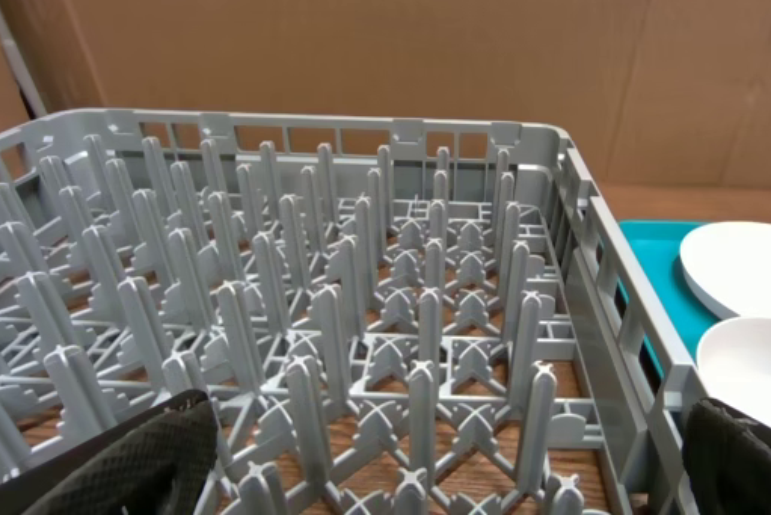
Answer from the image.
Is the teal tray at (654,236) left or right of the gripper, and by how much in cm? Digits only. Positive means right.
19.7

how far do the fingers have to go forward to get to the teal tray
Report lengths in cm. Digits only.
36.4

